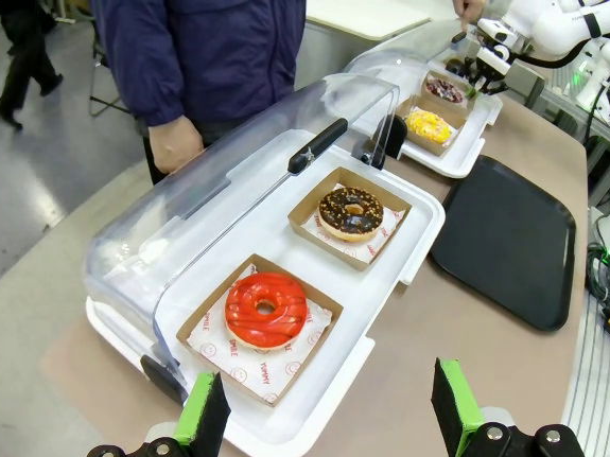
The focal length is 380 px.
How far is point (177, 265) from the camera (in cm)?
47.9
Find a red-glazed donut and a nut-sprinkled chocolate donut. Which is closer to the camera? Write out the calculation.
Red-glazed donut: pixel (261, 331), depth ~ 41.0 cm
Nut-sprinkled chocolate donut: pixel (351, 212), depth ~ 54.2 cm
Comparison: 41.0 < 54.2
Answer: red-glazed donut
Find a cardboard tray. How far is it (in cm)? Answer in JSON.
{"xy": [342, 175], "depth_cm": 58.7}
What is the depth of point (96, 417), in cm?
36.1
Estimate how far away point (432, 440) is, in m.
0.40
